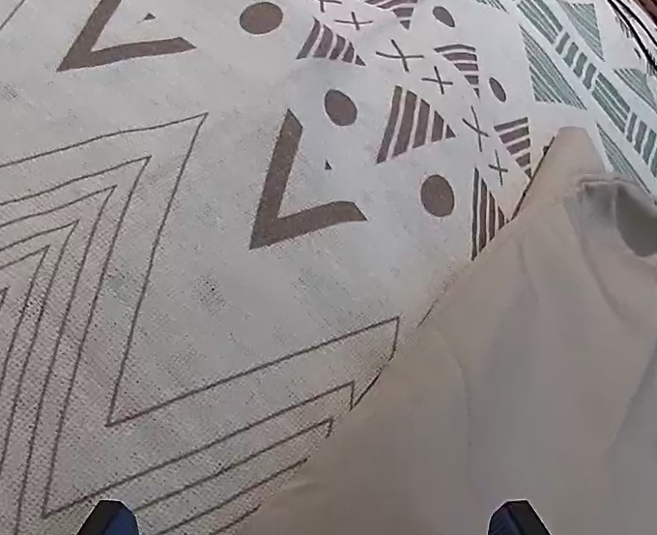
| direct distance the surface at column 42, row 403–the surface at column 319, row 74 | 0.142 m. |
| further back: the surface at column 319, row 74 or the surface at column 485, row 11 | The surface at column 485, row 11. |
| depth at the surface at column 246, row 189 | 0.162 m. |
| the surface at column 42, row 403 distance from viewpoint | 0.109 m. |
